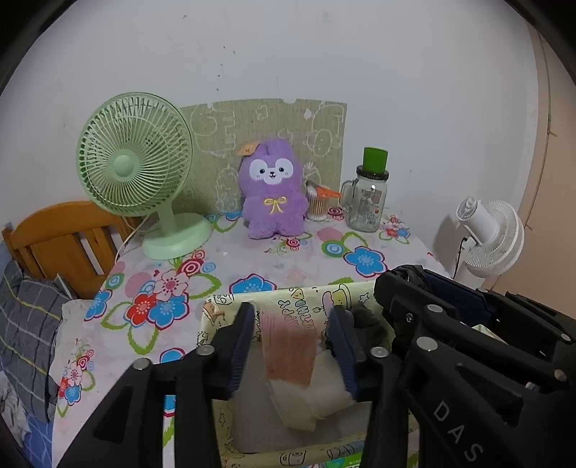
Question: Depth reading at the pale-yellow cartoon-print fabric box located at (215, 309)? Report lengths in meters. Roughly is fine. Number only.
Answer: 0.20

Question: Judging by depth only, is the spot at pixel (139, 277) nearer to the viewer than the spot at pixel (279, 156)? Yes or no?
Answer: Yes.

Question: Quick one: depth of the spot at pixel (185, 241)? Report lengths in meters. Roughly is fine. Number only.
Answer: 0.42

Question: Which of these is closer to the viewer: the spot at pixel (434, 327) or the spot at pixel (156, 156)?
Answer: spot at pixel (434, 327)

